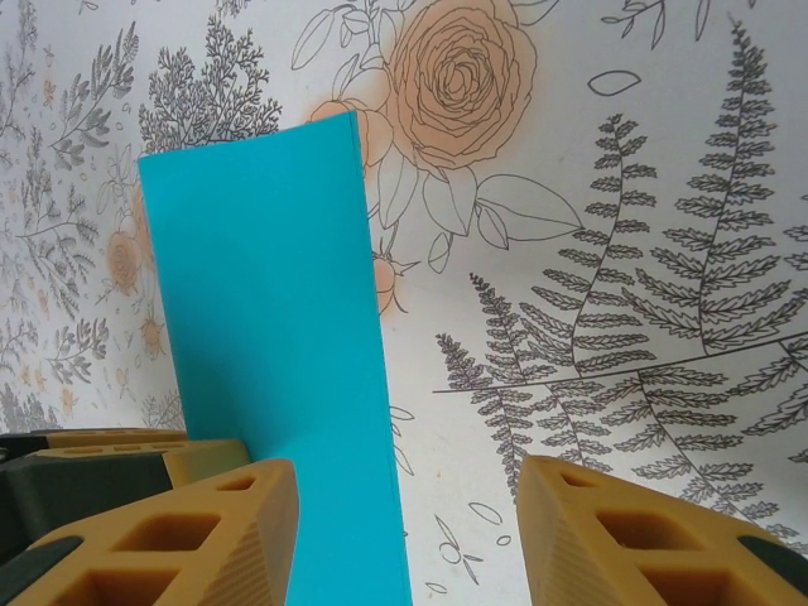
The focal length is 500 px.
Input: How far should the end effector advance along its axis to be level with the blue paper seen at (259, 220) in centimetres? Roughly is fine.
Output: 9 centimeters.
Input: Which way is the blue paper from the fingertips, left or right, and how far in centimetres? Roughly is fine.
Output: Left: 5 centimeters.
